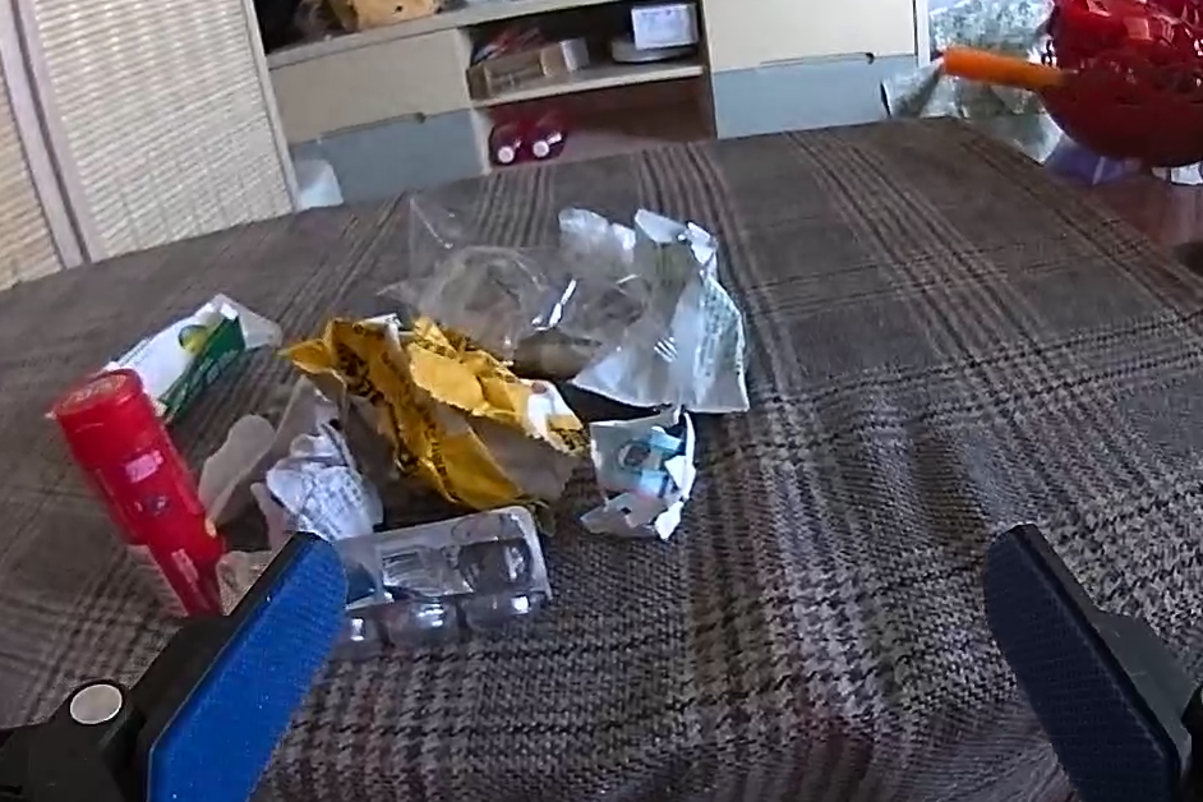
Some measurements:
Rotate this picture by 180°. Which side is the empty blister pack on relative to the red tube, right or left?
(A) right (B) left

(B)

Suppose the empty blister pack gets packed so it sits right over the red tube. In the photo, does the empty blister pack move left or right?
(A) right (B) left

(B)

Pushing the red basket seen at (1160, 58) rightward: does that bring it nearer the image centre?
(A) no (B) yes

(A)

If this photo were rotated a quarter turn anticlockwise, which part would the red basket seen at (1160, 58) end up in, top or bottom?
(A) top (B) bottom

(A)

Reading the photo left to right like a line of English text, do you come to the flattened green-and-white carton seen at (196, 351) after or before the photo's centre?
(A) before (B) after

(A)

